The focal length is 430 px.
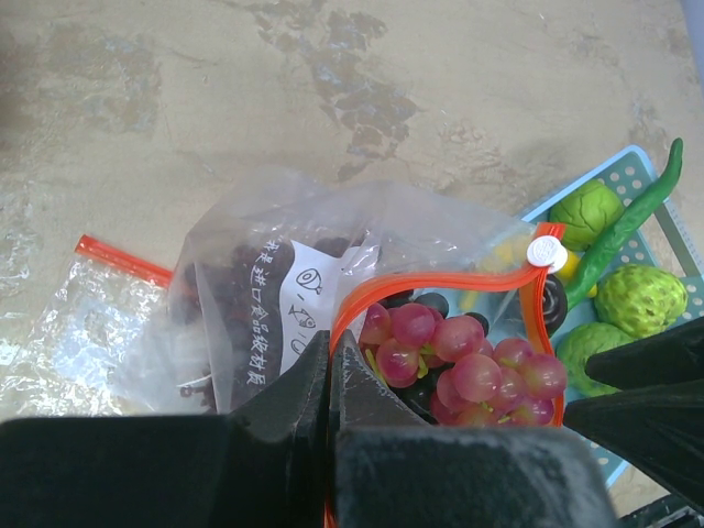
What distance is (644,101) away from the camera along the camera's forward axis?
1.795 ft

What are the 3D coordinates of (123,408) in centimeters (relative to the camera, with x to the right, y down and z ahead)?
(-15.6, 9.4, 28.3)

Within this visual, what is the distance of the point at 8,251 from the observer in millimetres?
273

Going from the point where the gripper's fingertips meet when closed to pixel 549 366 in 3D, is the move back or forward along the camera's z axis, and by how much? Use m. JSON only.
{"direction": "forward", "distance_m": 0.027}

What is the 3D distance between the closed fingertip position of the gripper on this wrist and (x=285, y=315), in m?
0.036

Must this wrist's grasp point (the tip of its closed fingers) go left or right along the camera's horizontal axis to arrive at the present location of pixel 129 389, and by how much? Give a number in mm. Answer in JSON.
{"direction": "left", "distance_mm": 146}

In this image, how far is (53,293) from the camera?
0.279 m

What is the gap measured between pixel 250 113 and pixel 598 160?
40.0cm

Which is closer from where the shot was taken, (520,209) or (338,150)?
(338,150)

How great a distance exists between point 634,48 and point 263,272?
2.029 ft

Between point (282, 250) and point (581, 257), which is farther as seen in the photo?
point (581, 257)

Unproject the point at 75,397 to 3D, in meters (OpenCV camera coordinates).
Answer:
(-0.183, 0.084, 0.274)

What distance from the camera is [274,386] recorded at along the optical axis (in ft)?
0.303

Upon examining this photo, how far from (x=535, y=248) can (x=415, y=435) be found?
0.179 metres

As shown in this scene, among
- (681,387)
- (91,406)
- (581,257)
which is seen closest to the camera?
(681,387)

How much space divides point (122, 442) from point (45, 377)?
0.306 meters

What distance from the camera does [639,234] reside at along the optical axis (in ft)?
1.419

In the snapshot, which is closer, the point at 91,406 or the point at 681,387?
the point at 681,387

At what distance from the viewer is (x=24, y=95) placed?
0.290m

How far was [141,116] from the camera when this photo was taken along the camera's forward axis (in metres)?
0.316

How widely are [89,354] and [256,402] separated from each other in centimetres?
25.5

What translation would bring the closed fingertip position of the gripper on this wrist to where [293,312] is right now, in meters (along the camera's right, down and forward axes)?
(-0.018, -0.006, 0.027)

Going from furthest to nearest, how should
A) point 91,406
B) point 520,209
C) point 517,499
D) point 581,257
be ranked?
point 520,209 → point 581,257 → point 91,406 → point 517,499

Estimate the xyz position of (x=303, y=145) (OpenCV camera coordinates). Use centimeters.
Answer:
(-4.6, -10.3, 36.1)

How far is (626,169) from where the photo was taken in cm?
40.9

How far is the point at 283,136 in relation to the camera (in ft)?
1.166

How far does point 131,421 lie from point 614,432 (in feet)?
0.685
